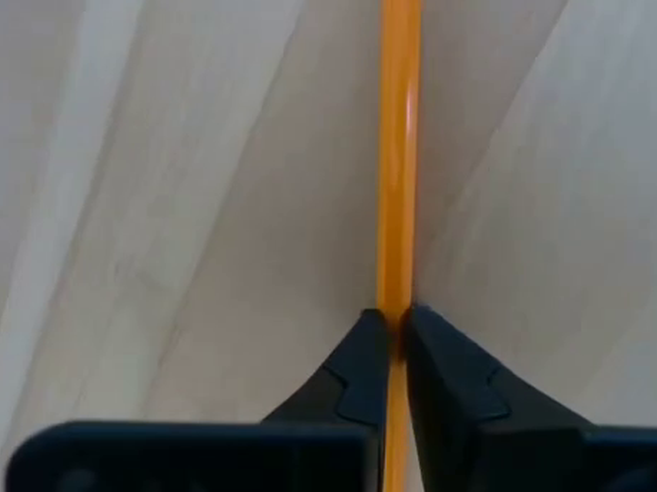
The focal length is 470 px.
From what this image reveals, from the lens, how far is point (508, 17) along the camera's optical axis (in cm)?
8.2

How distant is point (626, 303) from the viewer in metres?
0.092

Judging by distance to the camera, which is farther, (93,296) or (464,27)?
(93,296)

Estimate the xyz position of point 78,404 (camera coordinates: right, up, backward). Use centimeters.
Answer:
(-6.5, -4.1, -12.0)

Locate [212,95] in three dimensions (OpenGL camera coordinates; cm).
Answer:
(-2.3, 3.0, -9.4)

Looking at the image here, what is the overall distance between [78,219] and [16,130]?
0.023 metres

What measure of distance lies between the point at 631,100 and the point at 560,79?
1.3cm

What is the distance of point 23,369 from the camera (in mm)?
120

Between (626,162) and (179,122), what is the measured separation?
0.087 meters

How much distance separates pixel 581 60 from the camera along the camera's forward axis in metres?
0.082

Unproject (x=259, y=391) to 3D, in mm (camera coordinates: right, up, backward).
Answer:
(-16, -35, -111)

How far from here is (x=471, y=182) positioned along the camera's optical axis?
0.090 meters

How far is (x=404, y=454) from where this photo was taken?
106 mm

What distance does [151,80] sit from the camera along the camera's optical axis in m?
0.095

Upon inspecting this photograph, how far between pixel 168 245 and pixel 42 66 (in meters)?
0.045

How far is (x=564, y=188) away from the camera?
0.088 metres

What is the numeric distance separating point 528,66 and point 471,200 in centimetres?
2.6

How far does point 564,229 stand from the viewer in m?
0.090

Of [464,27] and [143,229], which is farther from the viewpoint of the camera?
[143,229]

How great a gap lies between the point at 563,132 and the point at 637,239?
26 millimetres

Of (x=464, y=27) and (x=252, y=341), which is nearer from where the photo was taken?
(x=464, y=27)
